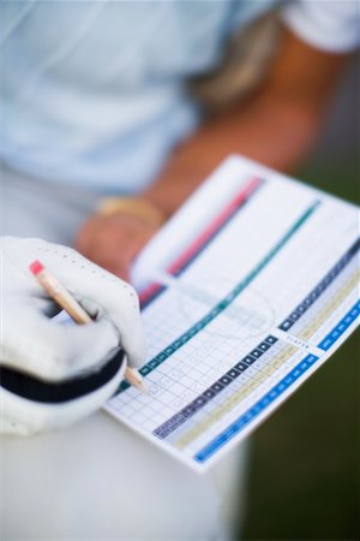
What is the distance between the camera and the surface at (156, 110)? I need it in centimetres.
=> 85.6 centimeters
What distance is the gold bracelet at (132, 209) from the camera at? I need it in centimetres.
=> 80.3 centimeters
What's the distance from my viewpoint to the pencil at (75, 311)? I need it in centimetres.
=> 59.9 centimeters
